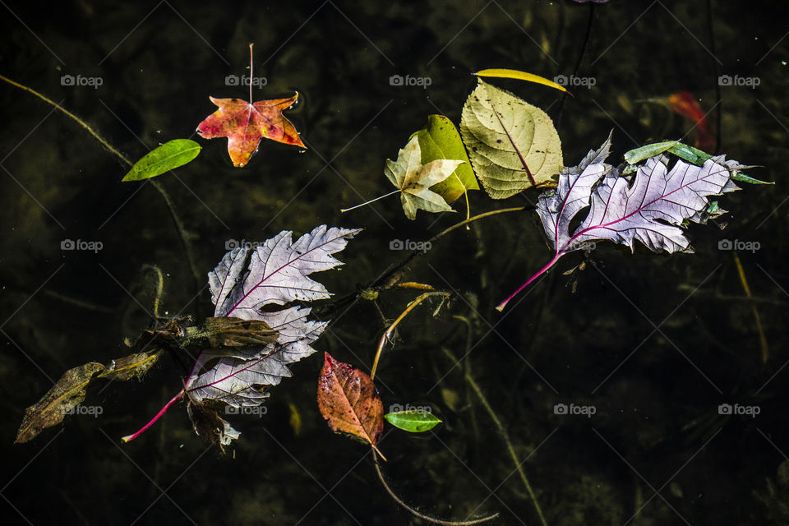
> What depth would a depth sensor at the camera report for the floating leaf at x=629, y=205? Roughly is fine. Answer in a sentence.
I'd estimate 13 inches.
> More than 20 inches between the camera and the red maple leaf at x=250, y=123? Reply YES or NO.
NO.
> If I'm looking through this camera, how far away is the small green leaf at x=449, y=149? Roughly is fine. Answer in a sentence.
The small green leaf at x=449, y=149 sits about 13 inches away.
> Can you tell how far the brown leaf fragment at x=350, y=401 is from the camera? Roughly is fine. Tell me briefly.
About 13 inches from the camera.
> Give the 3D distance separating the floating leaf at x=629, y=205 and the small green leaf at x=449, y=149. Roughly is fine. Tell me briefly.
Around 4 inches, point to point.
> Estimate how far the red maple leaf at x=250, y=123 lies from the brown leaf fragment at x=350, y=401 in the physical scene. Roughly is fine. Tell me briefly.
roughly 7 inches
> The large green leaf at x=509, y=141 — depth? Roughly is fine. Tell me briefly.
Approximately 13 inches.
